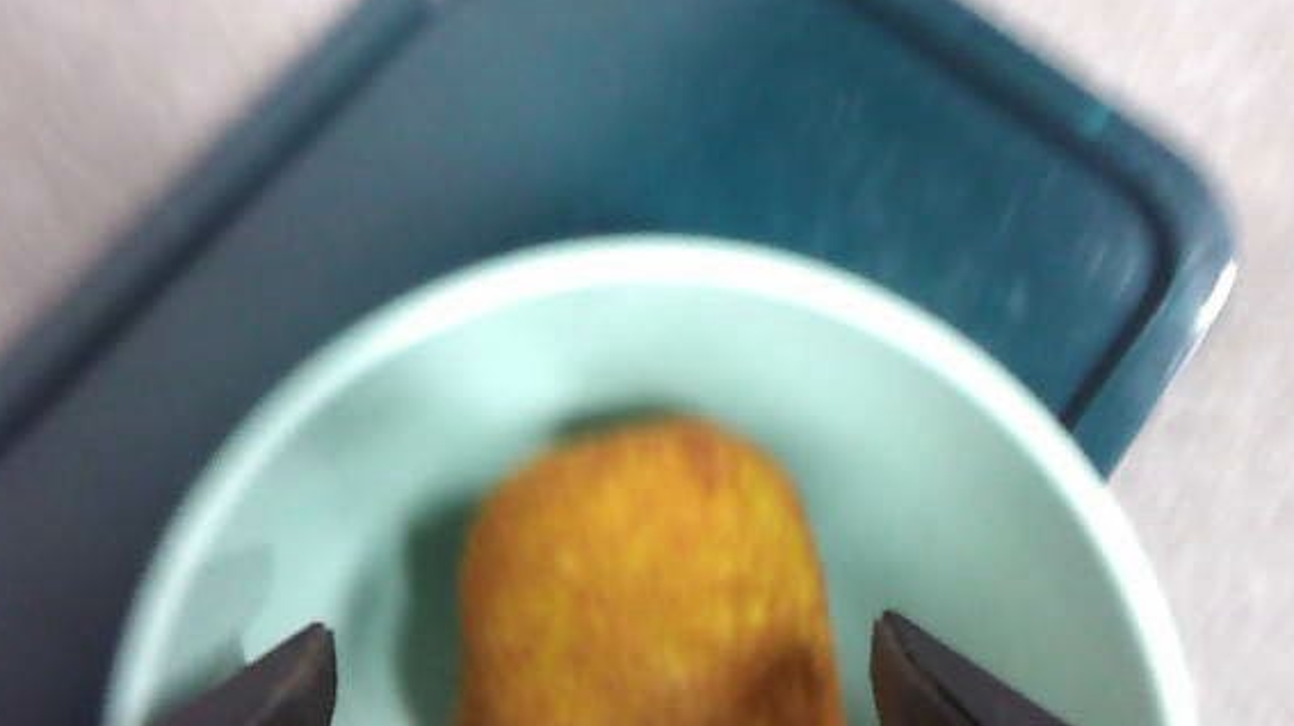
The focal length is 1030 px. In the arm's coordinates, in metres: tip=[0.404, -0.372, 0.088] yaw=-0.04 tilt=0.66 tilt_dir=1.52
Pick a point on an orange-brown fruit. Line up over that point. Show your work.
Orange-brown fruit: at (649, 681)
Going straight down, the gripper lands at: (616, 652)
Gap right in the image ≈ 0.003 m
Gap up in the image ≈ -0.004 m
Image right, in the arm's axes = (cos(yaw), sin(yaw)) = (cos(-0.04), sin(-0.04)) = (0.999, -0.040)
Image up, in the arm's axes = (-sin(yaw), cos(yaw)) = (0.040, 0.999)
Move = gap right × image right + gap up × image up = 0.003 × (0.999, -0.040) + (-0.004) × (0.040, 0.999) = (0.003, -0.004) m
Goal = tip + move = (0.404, -0.372) + (0.003, -0.004) = (0.407, -0.376) m
Length of the move = √(0.003² + (-0.004)²) = 0.005 m
Lined up to begin with (within 0.02 m)? 0.005 < 0.02, so yes
